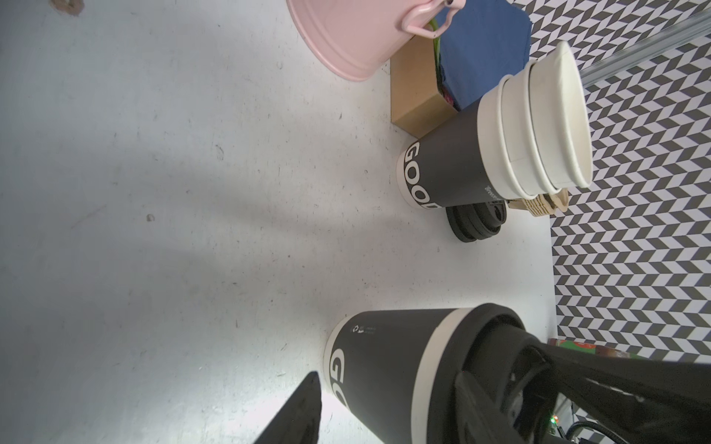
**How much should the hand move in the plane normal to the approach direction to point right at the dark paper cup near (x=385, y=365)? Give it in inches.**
right by 0.2 and down by 0.9

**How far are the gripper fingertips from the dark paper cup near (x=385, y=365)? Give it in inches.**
1.3

